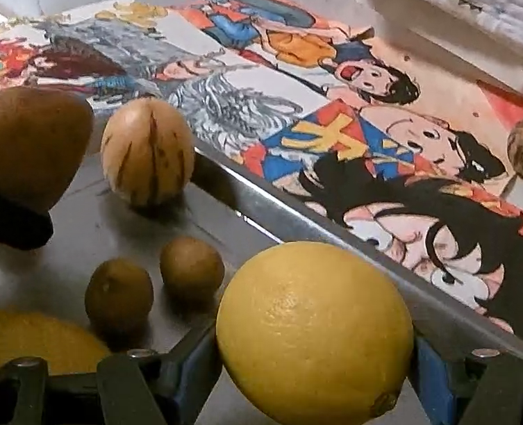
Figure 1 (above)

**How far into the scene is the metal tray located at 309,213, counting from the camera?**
approximately 26.1 cm

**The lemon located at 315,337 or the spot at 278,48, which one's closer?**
the lemon located at 315,337

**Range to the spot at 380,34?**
approximately 49.7 cm

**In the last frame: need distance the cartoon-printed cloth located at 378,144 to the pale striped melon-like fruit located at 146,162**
approximately 17.5 cm

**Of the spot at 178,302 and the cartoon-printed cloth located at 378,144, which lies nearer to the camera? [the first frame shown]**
the spot at 178,302

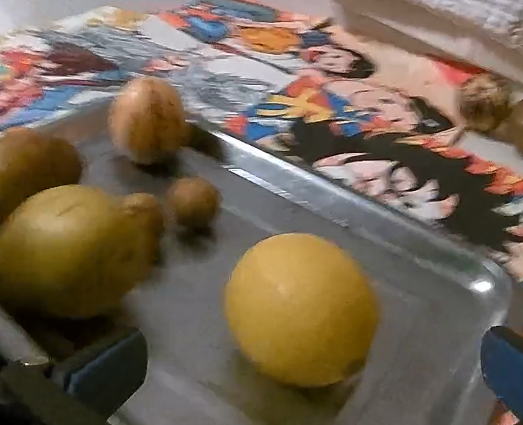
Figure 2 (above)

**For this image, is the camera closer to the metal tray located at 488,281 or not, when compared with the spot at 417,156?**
yes

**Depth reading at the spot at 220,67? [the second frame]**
approximately 45.1 cm

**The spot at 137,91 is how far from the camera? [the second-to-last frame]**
approximately 34.8 cm

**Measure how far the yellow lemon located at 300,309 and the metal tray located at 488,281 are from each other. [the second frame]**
approximately 13.2 cm

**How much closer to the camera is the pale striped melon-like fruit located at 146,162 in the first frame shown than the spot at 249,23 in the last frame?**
31.8 cm

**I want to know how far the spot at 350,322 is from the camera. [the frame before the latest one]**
approximately 11.7 cm

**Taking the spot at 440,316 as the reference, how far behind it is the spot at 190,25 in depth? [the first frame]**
approximately 23.4 cm

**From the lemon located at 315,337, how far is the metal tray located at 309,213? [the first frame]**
approximately 14.8 cm

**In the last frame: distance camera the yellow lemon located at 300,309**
approximately 17.0 cm

